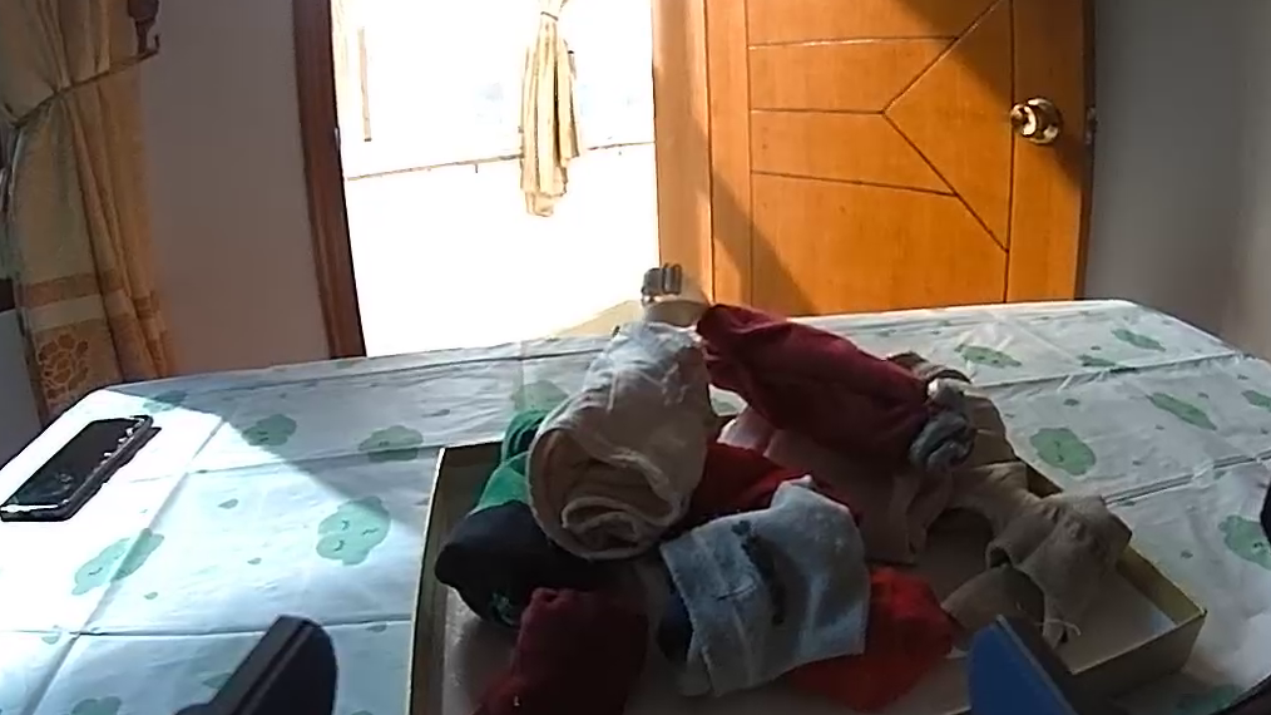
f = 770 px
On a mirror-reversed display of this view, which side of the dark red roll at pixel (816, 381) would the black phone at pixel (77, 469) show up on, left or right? right
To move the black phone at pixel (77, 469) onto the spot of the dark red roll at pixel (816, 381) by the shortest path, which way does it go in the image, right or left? right
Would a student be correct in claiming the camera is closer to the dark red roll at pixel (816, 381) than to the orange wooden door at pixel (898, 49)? yes
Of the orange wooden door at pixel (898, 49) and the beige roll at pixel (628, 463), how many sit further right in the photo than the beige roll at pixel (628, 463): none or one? one
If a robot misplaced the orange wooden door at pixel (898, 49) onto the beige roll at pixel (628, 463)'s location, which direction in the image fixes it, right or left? right
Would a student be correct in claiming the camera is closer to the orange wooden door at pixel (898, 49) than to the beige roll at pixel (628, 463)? no
